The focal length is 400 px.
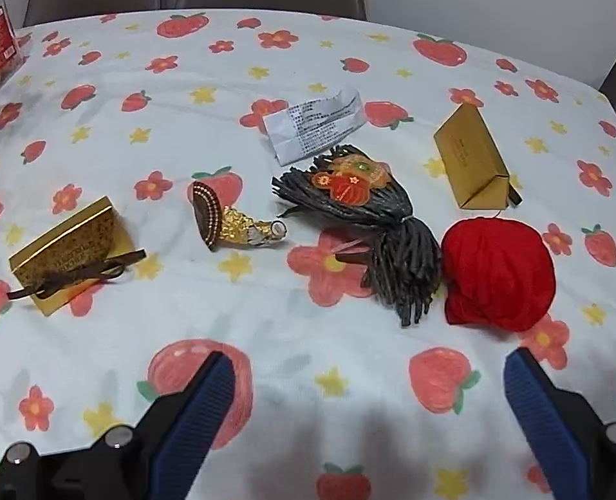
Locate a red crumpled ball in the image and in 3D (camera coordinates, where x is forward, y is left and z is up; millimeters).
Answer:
(497, 274), at (229, -119, -16)

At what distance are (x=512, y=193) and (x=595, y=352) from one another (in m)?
0.17

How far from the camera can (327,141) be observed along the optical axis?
0.36 meters

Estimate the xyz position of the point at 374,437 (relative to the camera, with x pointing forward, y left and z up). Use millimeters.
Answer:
(231, -39, -121)

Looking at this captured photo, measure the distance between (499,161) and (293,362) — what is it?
0.23 metres

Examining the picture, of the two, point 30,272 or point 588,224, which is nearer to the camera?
point 30,272

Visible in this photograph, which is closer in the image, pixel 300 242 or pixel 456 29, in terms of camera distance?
pixel 300 242

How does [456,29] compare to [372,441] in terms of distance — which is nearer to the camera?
[372,441]

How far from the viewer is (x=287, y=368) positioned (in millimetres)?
256

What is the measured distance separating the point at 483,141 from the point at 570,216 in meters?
0.13

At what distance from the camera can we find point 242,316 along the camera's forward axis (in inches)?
10.79

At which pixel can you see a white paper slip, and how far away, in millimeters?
[317,121], 346 millimeters

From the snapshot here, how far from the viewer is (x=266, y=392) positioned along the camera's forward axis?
246 millimetres

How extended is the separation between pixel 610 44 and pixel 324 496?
4.318 ft

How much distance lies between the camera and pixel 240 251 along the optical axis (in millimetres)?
301

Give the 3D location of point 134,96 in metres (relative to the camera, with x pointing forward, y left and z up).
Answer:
(0.404, 0.207, 0.175)

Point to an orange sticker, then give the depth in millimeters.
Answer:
[348, 188], 280 millimeters

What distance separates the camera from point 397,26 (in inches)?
37.70

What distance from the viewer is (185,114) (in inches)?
15.19

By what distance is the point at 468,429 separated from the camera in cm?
23.2

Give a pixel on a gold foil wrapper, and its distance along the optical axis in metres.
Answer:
[238,219], 0.277 metres
